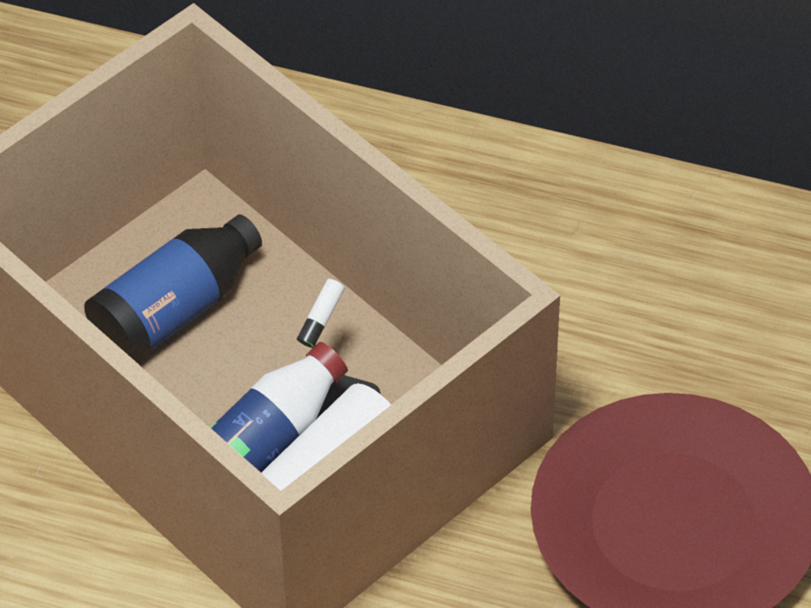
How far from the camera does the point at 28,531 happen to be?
2197 mm

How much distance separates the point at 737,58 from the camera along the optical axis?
250.0cm

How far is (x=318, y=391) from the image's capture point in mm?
2196

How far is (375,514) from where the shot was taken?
2104mm

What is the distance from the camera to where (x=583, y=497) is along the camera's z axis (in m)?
2.202

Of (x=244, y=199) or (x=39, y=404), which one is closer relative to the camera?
(x=39, y=404)

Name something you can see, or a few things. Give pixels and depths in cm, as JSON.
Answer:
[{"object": "plate", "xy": [673, 507], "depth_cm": 220.1}, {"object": "bottle", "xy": [172, 285], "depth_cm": 226.0}]

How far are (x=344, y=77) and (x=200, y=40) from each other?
0.411 m

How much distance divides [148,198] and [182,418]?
0.357 meters

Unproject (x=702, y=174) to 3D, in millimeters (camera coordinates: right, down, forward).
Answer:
(231, -101, 2395)

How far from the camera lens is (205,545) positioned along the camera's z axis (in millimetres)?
2138

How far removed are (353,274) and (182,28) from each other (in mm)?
223

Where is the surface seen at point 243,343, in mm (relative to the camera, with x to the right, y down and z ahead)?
(-120, 29, 2294)

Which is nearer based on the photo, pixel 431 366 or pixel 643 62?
pixel 431 366

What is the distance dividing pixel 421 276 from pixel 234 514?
259mm

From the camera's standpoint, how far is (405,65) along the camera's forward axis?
2634 mm

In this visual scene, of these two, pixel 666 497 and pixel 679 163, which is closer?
pixel 666 497

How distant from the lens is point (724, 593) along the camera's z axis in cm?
215.1
